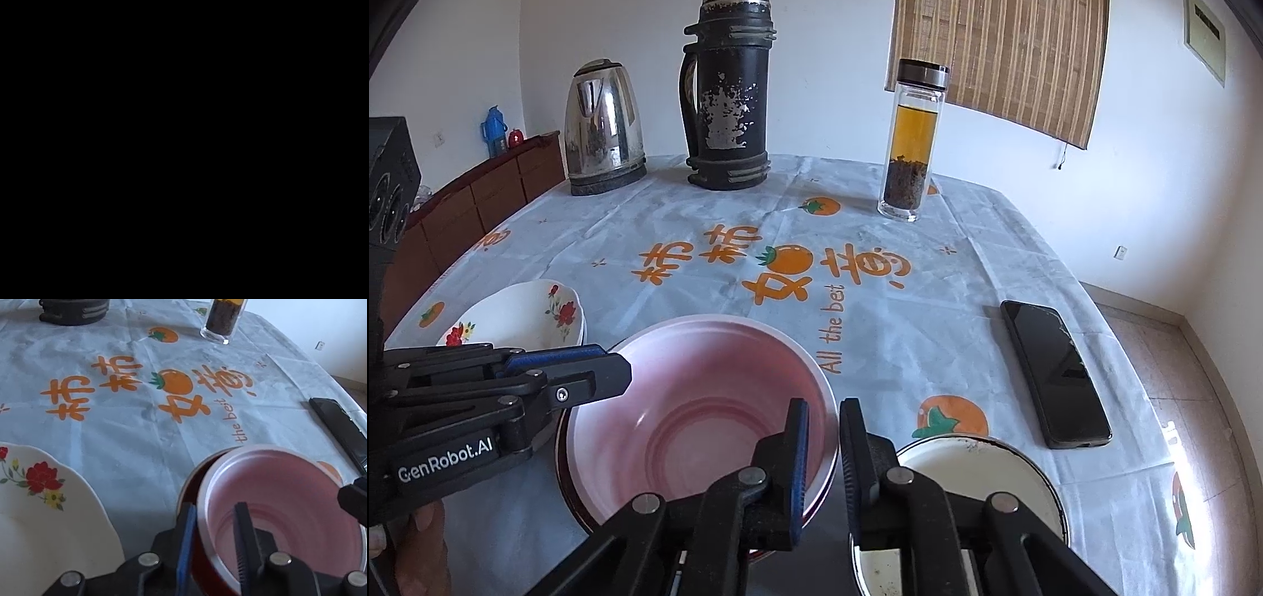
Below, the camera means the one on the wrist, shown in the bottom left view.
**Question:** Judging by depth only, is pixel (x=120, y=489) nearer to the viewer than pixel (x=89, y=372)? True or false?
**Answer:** true

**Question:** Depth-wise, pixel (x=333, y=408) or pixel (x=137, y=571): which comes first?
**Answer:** pixel (x=137, y=571)

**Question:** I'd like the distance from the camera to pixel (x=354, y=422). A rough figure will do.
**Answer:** ~37 cm

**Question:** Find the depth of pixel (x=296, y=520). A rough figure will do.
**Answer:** ~17 cm

